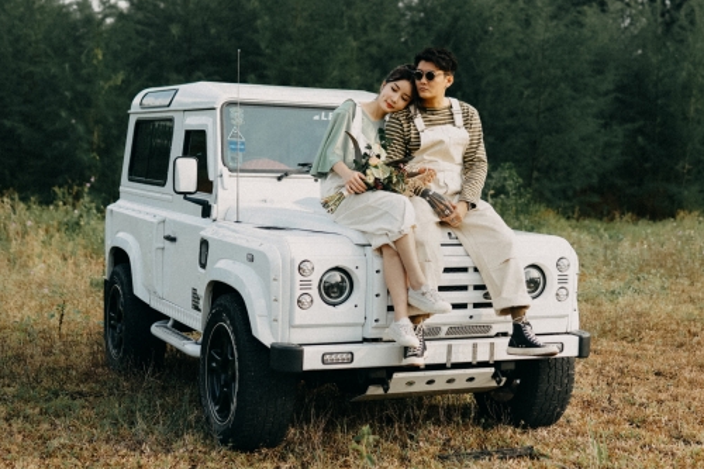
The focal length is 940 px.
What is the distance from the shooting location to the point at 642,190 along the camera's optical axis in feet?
65.0

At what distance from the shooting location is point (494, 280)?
4.47 meters

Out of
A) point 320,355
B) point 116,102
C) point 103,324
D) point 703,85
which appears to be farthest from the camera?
point 703,85

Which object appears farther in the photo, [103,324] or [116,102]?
[116,102]

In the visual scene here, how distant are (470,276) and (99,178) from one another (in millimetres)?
12415

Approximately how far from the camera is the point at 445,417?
540 centimetres

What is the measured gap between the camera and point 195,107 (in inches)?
228

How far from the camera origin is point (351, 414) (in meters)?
5.44

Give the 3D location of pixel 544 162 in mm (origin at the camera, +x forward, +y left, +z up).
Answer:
(18051, -3733, 1394)

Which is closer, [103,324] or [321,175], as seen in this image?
[321,175]

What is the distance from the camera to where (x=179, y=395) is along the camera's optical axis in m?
5.97

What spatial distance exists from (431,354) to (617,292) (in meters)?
5.59

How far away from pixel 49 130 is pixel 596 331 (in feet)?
38.8

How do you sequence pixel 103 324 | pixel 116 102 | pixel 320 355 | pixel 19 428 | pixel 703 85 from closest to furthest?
pixel 320 355, pixel 19 428, pixel 103 324, pixel 116 102, pixel 703 85

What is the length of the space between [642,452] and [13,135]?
15.2m

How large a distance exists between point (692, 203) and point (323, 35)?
8858mm

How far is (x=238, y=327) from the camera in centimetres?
454

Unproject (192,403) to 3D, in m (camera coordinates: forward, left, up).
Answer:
(5.75, 0.94, -1.00)

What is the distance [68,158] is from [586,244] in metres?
9.21

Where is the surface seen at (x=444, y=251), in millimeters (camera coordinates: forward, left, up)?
(4499, -443, -80)

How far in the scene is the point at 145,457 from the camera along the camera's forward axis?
4.70m

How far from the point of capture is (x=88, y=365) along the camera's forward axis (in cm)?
675

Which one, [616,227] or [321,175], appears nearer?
[321,175]
